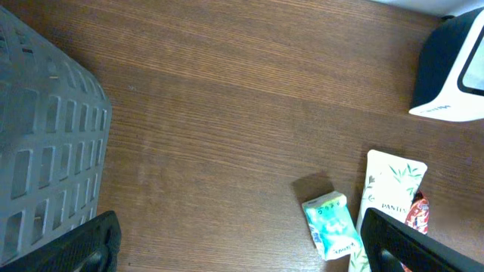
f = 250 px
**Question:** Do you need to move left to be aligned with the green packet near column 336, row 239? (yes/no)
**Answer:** No.

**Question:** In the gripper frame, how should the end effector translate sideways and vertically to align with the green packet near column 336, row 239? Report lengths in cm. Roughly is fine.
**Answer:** Go 11 cm right and 17 cm down.

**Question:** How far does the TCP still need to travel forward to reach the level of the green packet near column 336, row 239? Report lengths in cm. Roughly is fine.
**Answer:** That'd be 14 cm.

